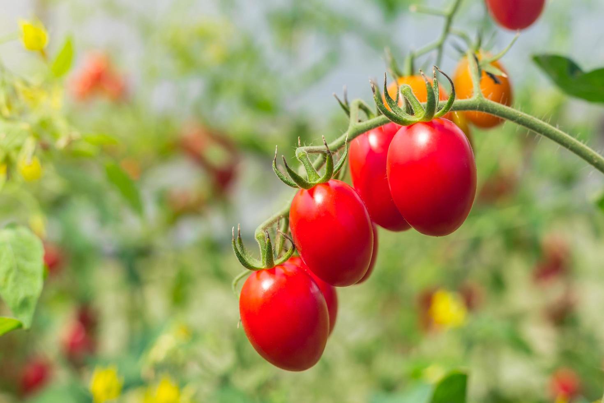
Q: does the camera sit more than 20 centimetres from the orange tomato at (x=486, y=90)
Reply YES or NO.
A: YES
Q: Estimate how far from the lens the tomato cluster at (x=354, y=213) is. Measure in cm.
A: 27.8
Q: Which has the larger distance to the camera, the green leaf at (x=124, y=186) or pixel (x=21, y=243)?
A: green leaf at (x=124, y=186)
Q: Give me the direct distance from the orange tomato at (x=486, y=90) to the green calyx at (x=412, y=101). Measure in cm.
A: 7.7
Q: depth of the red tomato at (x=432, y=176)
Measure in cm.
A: 27.3
